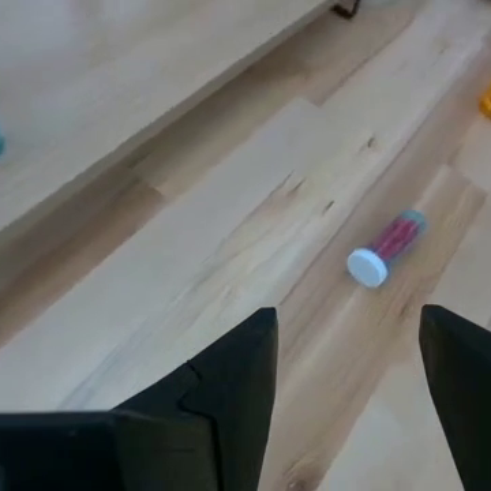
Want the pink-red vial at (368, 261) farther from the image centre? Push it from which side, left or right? Left
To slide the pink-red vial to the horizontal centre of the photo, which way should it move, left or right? Left
